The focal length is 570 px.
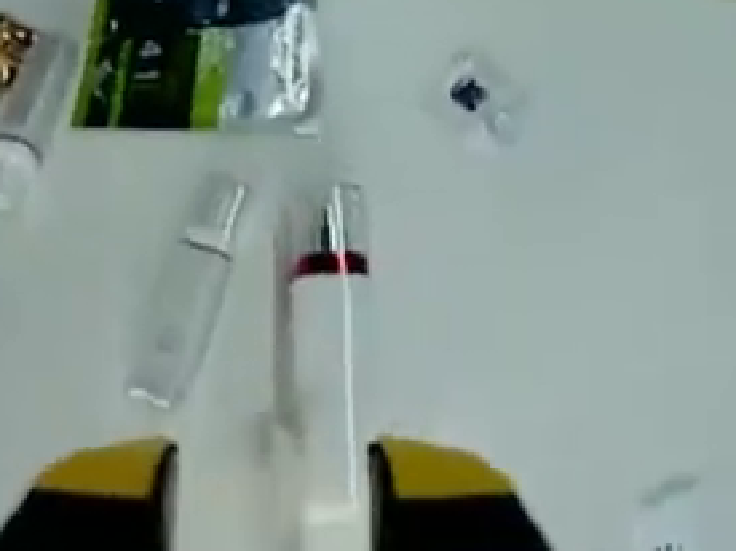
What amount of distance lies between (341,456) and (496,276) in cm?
13.9

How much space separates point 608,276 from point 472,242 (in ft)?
0.33

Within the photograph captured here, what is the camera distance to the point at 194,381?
0.930 ft

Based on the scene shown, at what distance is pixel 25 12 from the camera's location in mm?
321

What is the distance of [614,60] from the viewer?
401 mm

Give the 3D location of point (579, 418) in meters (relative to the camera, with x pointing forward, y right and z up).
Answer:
(0.317, 0.129, -0.088)

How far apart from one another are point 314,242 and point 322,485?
0.13m

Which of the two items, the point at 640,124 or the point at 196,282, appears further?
the point at 640,124

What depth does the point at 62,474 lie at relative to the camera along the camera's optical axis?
0.09 meters

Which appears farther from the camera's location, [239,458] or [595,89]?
[595,89]

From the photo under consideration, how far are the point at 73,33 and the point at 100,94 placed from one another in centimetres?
6.4

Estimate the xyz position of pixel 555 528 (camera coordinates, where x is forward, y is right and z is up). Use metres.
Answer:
(0.297, 0.115, -0.151)

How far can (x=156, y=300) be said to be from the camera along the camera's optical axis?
290 mm

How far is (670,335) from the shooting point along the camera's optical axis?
34.4cm

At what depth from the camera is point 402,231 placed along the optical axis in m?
0.33

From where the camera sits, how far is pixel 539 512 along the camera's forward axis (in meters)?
0.30

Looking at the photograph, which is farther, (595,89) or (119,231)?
(595,89)

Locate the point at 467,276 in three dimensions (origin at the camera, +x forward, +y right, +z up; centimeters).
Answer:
(32.7, 5.8, -0.2)

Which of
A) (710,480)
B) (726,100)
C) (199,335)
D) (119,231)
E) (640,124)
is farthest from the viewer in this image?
(726,100)

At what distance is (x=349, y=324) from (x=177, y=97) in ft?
0.58

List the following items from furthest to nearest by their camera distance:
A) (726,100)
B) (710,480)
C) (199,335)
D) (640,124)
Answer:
(726,100) > (640,124) > (710,480) > (199,335)

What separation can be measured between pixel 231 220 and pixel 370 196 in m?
0.08

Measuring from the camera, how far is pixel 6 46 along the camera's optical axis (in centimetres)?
31.0
